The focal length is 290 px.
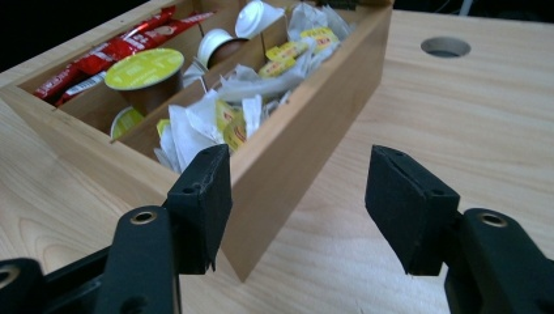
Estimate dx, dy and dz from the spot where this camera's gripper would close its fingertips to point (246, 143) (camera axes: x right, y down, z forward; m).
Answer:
(-0.024, -0.013, 0.028)

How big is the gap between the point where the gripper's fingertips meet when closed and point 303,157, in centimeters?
6.9

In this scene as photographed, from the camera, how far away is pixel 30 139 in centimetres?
29.5

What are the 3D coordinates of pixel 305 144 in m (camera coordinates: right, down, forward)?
(0.018, -0.007, 0.175)

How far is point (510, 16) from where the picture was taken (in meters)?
1.628

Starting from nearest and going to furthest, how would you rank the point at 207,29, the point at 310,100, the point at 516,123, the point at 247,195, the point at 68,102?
1. the point at 247,195
2. the point at 310,100
3. the point at 68,102
4. the point at 516,123
5. the point at 207,29

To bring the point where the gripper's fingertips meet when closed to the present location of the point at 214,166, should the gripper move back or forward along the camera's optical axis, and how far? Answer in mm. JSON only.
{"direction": "back", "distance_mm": 36}

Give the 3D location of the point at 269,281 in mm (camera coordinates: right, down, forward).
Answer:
(-4, 74, 167)

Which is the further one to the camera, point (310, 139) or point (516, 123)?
point (516, 123)

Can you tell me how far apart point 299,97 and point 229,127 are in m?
0.043

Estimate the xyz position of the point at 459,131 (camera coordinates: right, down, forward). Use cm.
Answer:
(14.7, -2.0, 22.8)

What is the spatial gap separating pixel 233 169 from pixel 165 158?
46mm

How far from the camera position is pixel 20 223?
22.1 centimetres

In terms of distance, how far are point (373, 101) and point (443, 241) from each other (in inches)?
8.38

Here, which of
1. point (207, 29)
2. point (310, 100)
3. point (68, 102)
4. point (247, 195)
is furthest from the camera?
point (207, 29)

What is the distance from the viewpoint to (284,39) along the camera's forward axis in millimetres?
252

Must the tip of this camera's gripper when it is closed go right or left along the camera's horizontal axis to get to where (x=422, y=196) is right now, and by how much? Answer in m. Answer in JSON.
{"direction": "right", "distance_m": 0.027}

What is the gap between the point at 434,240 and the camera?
0.073m

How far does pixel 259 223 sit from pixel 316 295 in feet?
0.170

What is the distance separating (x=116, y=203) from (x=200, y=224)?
0.616 ft

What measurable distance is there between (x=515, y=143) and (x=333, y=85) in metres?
0.151

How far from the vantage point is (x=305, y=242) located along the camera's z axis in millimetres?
181

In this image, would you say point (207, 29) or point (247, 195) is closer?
point (247, 195)

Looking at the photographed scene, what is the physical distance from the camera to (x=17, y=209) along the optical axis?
23.1cm

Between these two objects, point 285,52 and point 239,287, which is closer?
point 239,287

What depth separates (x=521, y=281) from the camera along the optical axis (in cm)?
4.9

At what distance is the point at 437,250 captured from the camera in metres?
0.074
